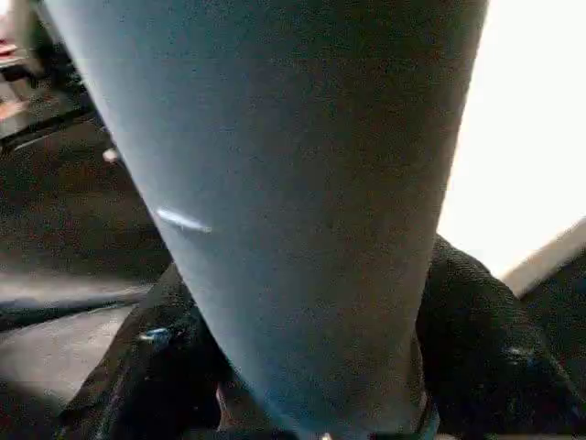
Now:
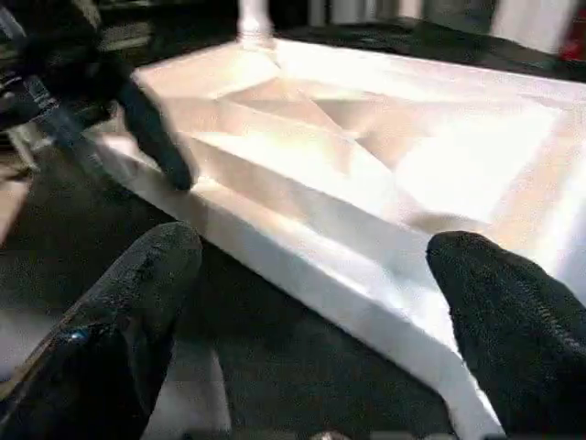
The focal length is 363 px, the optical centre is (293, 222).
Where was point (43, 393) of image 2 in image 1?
on the gripper
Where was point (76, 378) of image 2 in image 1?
on the gripper
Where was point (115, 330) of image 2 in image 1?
on the gripper
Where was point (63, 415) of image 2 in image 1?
on the gripper
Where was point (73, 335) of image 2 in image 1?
on the gripper
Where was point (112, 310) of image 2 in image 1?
on the gripper
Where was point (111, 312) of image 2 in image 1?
on the gripper
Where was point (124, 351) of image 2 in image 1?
on the gripper
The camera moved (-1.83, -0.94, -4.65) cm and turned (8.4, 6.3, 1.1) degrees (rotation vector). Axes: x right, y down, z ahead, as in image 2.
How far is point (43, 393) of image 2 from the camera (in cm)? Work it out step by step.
Match in image 1: it moves with the camera, so can't triangulate
Depth by eye ≈ 5.3 cm
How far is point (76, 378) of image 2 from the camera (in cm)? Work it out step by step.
Match in image 1: it moves with the camera, so can't triangulate
Depth by eye ≈ 5.8 cm
